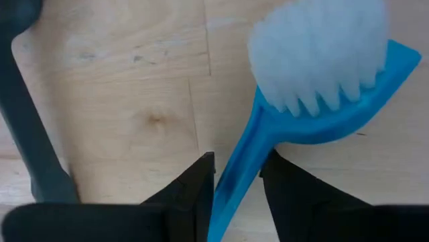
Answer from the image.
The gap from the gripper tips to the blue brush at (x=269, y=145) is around 1.3 in.
